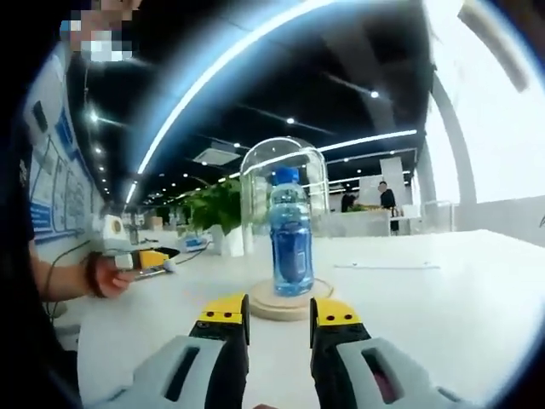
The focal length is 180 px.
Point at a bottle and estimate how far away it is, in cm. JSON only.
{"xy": [288, 209], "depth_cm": 27.6}
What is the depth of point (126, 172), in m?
3.84
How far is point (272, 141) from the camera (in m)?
0.27
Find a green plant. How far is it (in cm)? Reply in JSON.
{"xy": [215, 204], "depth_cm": 60.2}
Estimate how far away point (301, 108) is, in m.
2.80
